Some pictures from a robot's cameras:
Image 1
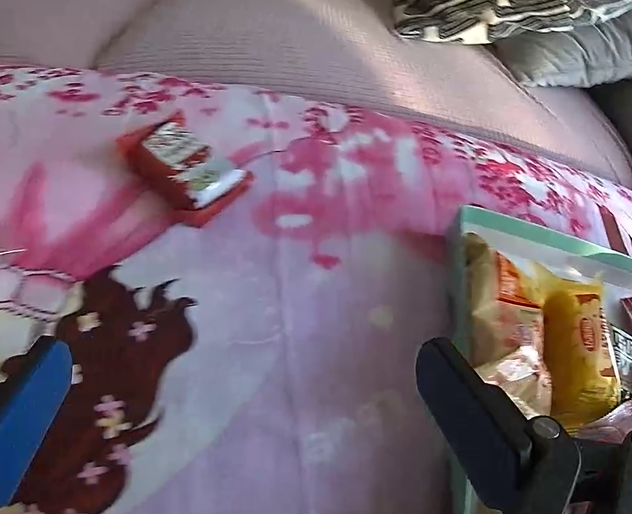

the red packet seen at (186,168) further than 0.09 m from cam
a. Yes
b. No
a. Yes
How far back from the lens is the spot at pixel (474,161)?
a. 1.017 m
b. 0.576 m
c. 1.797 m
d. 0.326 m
d. 0.326 m
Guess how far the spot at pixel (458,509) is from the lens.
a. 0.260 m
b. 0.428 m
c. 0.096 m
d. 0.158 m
d. 0.158 m
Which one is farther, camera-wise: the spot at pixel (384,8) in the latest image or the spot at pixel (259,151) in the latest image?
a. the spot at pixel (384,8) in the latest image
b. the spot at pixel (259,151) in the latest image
a. the spot at pixel (384,8) in the latest image
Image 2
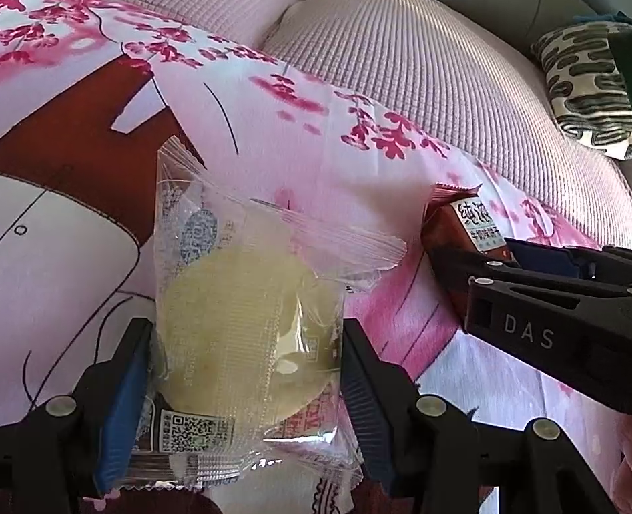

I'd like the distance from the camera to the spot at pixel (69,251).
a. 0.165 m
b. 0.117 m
b. 0.117 m
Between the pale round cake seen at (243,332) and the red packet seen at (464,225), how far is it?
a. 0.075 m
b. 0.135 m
b. 0.135 m
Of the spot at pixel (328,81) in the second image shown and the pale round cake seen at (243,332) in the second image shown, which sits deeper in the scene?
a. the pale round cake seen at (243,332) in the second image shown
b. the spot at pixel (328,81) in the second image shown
b. the spot at pixel (328,81) in the second image shown
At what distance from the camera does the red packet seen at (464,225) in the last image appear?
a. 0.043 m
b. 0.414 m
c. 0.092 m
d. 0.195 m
d. 0.195 m
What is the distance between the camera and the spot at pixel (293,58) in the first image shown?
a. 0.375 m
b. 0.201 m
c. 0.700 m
a. 0.375 m
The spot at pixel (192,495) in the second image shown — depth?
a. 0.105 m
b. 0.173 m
a. 0.105 m
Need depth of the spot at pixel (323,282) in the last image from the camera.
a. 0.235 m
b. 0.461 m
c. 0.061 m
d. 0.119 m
d. 0.119 m
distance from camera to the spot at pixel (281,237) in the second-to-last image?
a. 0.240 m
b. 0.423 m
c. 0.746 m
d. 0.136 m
a. 0.240 m
